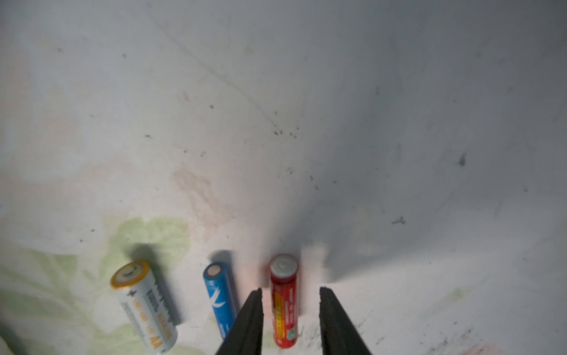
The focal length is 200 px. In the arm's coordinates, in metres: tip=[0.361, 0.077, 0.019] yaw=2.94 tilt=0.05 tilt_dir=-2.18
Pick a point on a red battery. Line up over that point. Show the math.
Red battery: at (283, 301)
Where the gripper would land: (286, 296)
Offset right in the image ≈ -0.001 m
Offset up in the image ≈ 0.003 m
Image right, in the arm's axes = (cos(yaw), sin(yaw)) = (cos(2.94), sin(2.94)) = (-0.980, 0.200)
Image up, in the arm's axes = (-sin(yaw), cos(yaw)) = (-0.200, -0.980)
Move = offset right * image right + offset up * image up = -0.001 * (-0.980, 0.200) + 0.003 * (-0.200, -0.980) = (0.000, -0.003) m
Target = tip + move = (0.361, 0.077) + (0.000, -0.003) = (0.361, 0.074) m
Length of the move = sqrt(0.000^2 + (-0.003)^2) = 0.003 m
Already lined up (within 0.02 m)? 0.003 < 0.02, so yes
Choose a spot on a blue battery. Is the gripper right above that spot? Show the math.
Blue battery: at (218, 295)
Where the gripper would land: (286, 296)
Offset right in the image ≈ -0.030 m
Offset up in the image ≈ 0.004 m
Image right, in the arm's axes = (cos(yaw), sin(yaw)) = (cos(2.94), sin(2.94)) = (-0.980, 0.200)
Image up, in the arm's axes = (-sin(yaw), cos(yaw)) = (-0.200, -0.980)
Move = offset right * image right + offset up * image up = -0.030 * (-0.980, 0.200) + 0.004 * (-0.200, -0.980) = (0.029, -0.010) m
Target = tip + move = (0.361, 0.077) + (0.029, -0.010) = (0.390, 0.067) m
Length of the move = sqrt(0.029^2 + (-0.010)^2) = 0.031 m
Lined up (within 0.02 m)? 0.031 >= 0.02, so no
